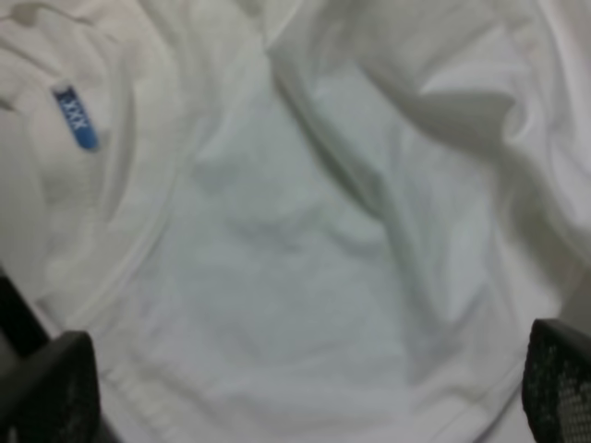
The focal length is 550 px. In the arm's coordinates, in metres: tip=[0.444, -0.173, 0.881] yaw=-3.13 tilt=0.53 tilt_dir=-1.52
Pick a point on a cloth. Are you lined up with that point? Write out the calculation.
Cloth: at (315, 233)
Where the gripper would land: (310, 332)
Offset right in the picture ≈ 0.004 m
Offset up in the picture ≈ 0.048 m
Picture right, in the arm's axes = (cos(yaw), sin(yaw)) = (cos(-3.13), sin(-3.13)) = (-1.000, -0.012)
Picture up, in the arm's axes = (-sin(yaw), cos(yaw)) = (0.012, -1.000)
Move = offset right · picture right + offset up · picture up = 0.004 · (-1.000, -0.012) + 0.048 · (0.012, -1.000) = (-0.003, -0.048) m
New position = tip + move = (0.444, -0.173) + (-0.003, -0.048) = (0.441, -0.221) m
Length of the move = √((-0.003)² + (-0.048)²) = 0.048 m
Lined up (within 0.02 m)? 0.048 ≥ 0.02, so no
